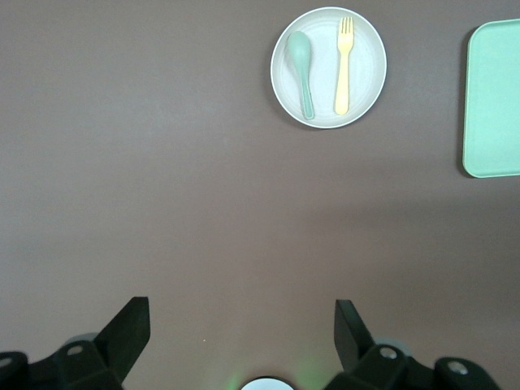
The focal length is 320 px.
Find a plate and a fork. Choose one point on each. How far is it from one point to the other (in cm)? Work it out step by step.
Plate: pixel (318, 23), depth ≈ 54.8 cm
Fork: pixel (345, 34), depth ≈ 53.9 cm
Difference across the image ≈ 5.0 cm
Depth difference = 54.8 - 53.9 = 0.9 cm
Total distance = sqrt(difference across the image^2 + depth difference^2) = sqrt(5.0^2 + 0.9^2) = 5.1 cm
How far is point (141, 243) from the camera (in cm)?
64.6
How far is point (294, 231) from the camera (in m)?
0.625
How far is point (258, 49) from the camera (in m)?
0.564
